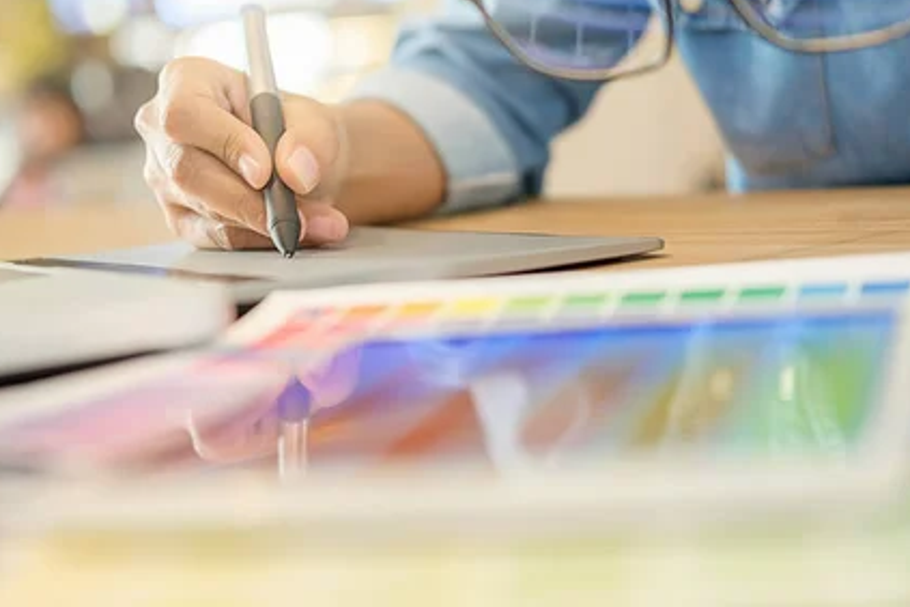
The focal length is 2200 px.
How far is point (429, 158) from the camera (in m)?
1.363
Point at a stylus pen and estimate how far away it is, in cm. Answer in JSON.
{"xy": [269, 132], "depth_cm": 115.7}
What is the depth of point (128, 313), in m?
0.900
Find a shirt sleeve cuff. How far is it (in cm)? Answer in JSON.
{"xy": [450, 136], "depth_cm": 138.4}
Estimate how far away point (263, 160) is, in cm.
112.7
